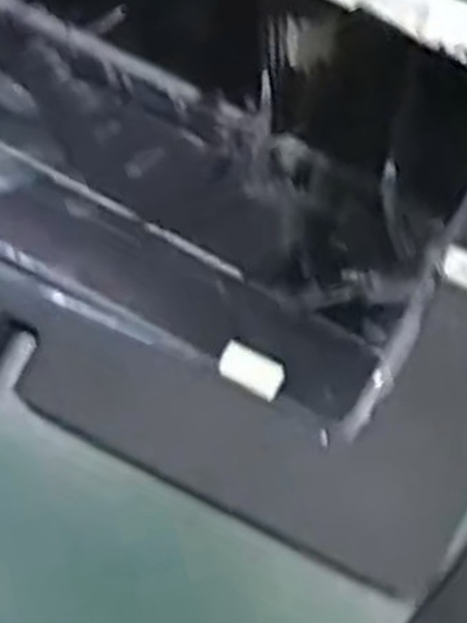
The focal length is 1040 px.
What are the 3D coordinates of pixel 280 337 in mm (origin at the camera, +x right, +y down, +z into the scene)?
(18, 10, 414)

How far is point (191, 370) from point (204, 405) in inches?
0.60

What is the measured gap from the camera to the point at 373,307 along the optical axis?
41.2 centimetres

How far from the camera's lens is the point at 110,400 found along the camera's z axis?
41.7 centimetres

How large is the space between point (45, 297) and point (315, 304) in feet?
0.358

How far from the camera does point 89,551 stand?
484 millimetres

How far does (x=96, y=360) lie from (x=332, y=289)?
99mm

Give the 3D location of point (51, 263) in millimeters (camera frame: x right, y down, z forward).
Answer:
(-75, -20, 424)

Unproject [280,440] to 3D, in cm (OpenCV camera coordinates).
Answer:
(1.8, 5.1, 41.6)

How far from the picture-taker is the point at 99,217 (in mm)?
428

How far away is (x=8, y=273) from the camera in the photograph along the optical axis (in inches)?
16.82

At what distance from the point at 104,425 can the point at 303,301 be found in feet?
0.308

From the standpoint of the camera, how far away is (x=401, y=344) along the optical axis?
0.422 metres

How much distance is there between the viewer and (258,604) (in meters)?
0.476

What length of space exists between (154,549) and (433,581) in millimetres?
130

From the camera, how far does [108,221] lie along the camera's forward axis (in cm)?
42.7

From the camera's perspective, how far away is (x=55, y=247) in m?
0.426
